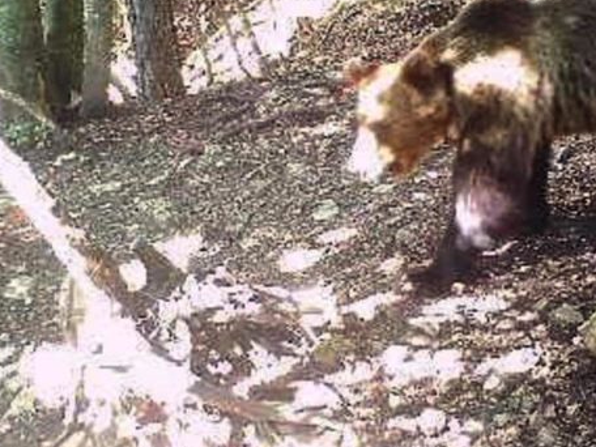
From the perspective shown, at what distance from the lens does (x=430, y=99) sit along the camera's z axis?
19.6 ft

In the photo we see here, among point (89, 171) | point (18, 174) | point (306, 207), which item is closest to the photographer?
point (18, 174)

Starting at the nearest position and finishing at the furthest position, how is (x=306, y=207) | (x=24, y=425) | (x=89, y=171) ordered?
(x=24, y=425) < (x=306, y=207) < (x=89, y=171)

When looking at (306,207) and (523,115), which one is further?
(306,207)

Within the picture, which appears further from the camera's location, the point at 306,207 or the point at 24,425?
the point at 306,207

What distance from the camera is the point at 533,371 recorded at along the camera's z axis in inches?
200

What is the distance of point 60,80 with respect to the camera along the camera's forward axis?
10458mm

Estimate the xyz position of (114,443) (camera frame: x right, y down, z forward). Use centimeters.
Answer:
(-92, 111, 544)

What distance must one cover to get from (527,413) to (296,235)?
2.61 meters

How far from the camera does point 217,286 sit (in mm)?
6028

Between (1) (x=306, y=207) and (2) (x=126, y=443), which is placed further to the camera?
(1) (x=306, y=207)

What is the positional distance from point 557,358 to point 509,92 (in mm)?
1477

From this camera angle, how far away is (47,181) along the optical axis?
29.3 feet

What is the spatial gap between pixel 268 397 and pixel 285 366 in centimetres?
26

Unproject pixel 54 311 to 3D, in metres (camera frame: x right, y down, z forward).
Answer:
(-1.55, 0.56, 6.92)

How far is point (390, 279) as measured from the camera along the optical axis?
6.25 m

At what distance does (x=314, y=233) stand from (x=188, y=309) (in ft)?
5.11

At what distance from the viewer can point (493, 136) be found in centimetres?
578

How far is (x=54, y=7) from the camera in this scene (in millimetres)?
10456

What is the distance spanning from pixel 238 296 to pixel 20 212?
3.15 meters

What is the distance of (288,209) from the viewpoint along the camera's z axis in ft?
24.6

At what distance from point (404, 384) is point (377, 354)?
1.09 ft

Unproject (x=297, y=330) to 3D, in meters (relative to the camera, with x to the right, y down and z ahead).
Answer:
(0.00, 0.57, 5.79)
